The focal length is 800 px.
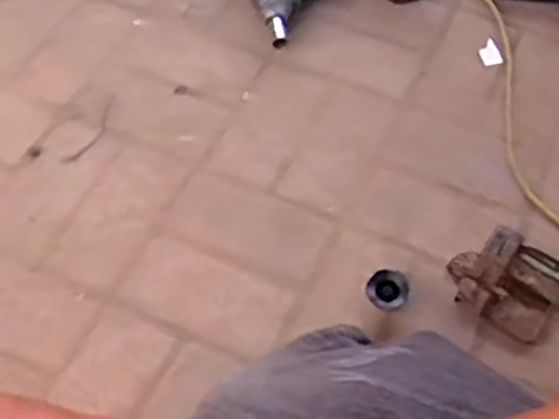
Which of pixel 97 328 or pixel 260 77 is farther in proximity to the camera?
pixel 260 77

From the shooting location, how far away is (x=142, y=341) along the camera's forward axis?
89.4 cm

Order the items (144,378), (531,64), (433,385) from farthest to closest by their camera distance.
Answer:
(531,64) → (144,378) → (433,385)

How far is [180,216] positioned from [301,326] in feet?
0.662

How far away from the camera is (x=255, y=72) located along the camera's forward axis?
104.9 centimetres

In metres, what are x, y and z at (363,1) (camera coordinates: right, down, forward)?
(0.114, -0.283, 1.077)

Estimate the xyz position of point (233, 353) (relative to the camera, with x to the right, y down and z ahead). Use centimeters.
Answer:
(-4.8, 15.3, 87.2)

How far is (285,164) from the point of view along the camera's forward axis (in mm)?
994

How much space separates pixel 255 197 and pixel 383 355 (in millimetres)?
469

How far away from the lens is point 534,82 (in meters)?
1.020

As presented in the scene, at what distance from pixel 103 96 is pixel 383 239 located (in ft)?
1.345

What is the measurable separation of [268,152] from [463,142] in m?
0.245

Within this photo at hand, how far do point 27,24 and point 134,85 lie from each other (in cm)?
18.8

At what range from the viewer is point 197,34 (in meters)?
1.092

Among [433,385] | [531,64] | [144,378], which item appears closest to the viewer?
[433,385]

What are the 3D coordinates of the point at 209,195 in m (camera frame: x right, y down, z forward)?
(-0.083, -0.017, 0.974)

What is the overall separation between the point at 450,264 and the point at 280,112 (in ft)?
0.997

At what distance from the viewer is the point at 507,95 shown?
101.4 cm

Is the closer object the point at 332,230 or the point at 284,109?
the point at 332,230

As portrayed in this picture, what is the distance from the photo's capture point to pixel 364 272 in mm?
899

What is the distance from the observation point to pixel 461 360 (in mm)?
521

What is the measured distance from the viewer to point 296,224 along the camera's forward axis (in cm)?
94.4
